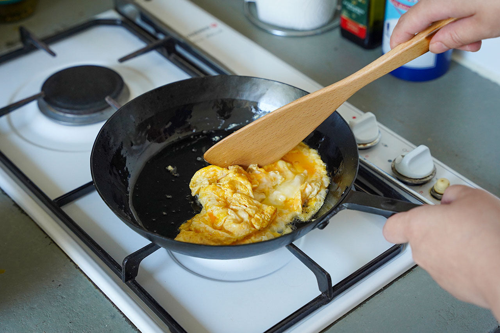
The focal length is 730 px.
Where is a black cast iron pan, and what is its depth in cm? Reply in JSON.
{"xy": [180, 143], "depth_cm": 74.4}
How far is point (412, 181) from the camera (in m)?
0.69
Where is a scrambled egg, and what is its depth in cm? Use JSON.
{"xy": [256, 198], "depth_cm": 67.6}
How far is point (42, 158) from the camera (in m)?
0.75
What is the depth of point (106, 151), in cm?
68.3
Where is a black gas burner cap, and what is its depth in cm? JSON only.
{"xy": [81, 94], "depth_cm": 79.6}
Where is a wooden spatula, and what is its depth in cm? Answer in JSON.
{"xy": [309, 110], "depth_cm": 65.8}
